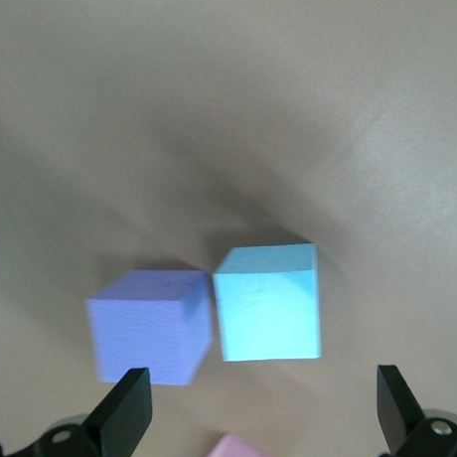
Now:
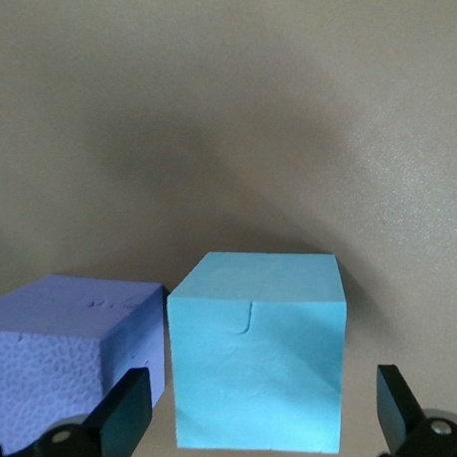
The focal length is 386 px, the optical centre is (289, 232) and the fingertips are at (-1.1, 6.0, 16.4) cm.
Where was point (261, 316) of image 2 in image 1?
[268, 281]
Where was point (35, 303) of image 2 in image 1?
[131, 285]
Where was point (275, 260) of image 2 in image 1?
[276, 249]
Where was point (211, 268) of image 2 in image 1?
[235, 257]
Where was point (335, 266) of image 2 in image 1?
[314, 250]
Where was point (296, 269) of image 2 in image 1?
[289, 254]
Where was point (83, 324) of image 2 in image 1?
[165, 294]
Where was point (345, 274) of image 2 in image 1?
[322, 255]
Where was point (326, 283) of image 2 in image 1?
[307, 260]
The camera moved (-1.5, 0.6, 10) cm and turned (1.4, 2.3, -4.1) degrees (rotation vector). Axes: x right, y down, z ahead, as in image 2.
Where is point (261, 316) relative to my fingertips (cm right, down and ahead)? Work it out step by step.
In image 1: (268, 281)
Lens distortion: small
With the camera's turn undone = (268, 281) rotated by (-1.4, -2.3, 4.1) degrees = (249, 289)
Shift in y = 289 - 316 = -27 px
Pixels from centre = 289 - 232 = 57 px
Depth = (focal length · move down - pixels from centre · move ahead) / shift = (386 · 0.6 - 57 · 10) / (-27) = (231.6 - 570) / (-27) = -338.4 / (-27) = 12.5 cm
Right of the camera = (x - centre x) · depth / focal length = (261 - 289) · 12.5 / 386 = -0.9 cm
Down from the camera = (y - centre y) · depth / focal length = (316 - 232) · 12.5 / 386 = 2.7 cm
Offset = (right, down, depth) - fingertips = (-0.9, 2.7, 12.5) - (-1.1, 6.0, 16.4) = (0.2, -3.3, -3.9) cm
Between the fingers? no
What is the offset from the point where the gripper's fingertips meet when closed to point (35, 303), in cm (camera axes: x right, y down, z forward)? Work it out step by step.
In image 1: (131, 285)
Lens distortion: small
With the camera's turn undone = (131, 285) rotated by (-1.4, -2.3, 4.1) degrees = (108, 283)
Shift in x = 108 - 35 = 73 px
Pixels from centre = 108 - 289 = -181 px
Depth = (focal length · move right - pixels from centre · move ahead) / shift = (386 · (-1.5) - (-181) · 10) / 73 = (-579 - (-1810)) / 73 = 1231 / 73 = 16.9 cm
Right of the camera = (x - centre x) · depth / focal length = (35 - 289) · 16.9 / 386 = -11.1 cm
Down from the camera = (y - centre y) · depth / focal length = (303 - 232) · 16.9 / 386 = 3.1 cm
Offset = (right, down, depth) - fingertips = (-11.1, 3.1, 16.9) - (-1.1, 6.0, 16.4) = (-10.0, -2.9, 0.5) cm
Between the fingers? no
